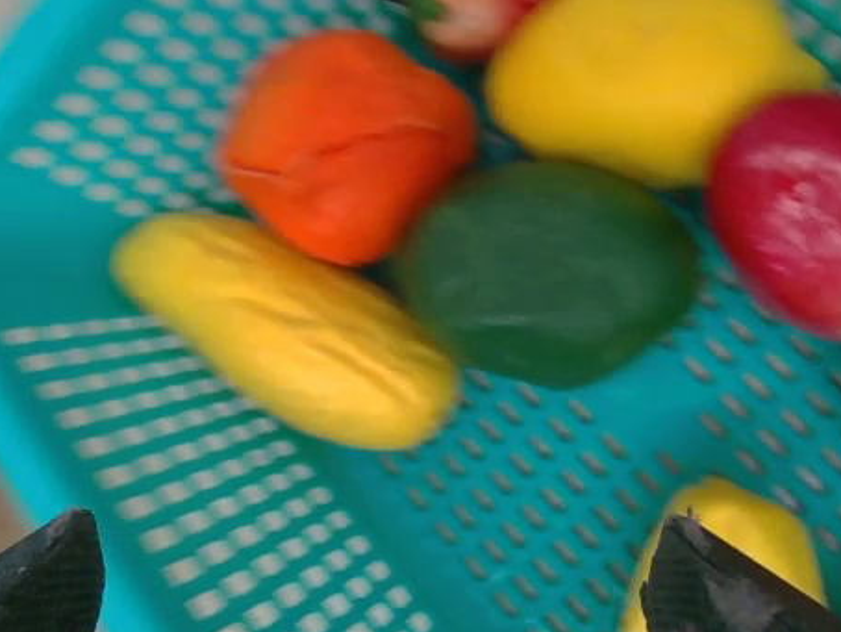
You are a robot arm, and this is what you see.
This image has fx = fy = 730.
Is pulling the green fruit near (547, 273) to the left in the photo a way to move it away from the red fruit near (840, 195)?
yes
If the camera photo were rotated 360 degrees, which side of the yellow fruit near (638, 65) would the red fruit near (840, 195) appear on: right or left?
right
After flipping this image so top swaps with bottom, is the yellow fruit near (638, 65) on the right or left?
right
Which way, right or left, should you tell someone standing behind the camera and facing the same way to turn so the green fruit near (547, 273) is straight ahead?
right
